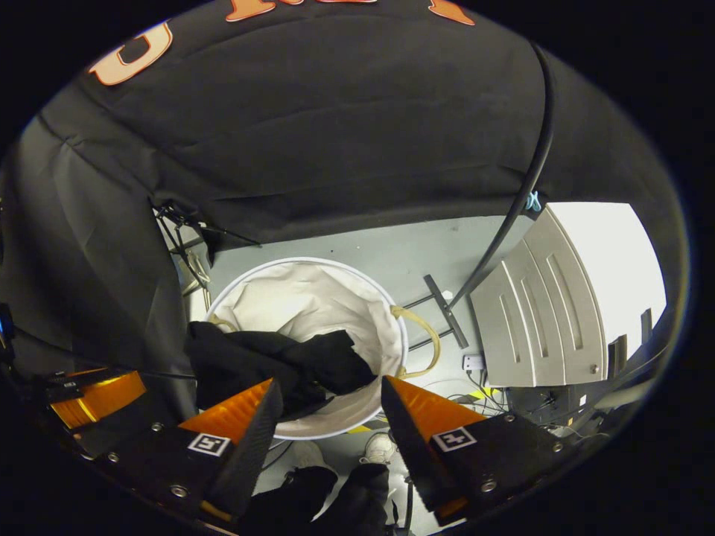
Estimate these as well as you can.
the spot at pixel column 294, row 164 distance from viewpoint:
0.753 m.
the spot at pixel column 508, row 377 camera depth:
0.566 m.
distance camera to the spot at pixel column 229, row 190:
0.787 m.
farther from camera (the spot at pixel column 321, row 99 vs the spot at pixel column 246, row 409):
The spot at pixel column 321, row 99.
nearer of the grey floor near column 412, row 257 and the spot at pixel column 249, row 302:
The spot at pixel column 249, row 302.
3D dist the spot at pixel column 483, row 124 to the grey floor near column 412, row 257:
0.766 m.
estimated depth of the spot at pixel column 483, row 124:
0.647 m.
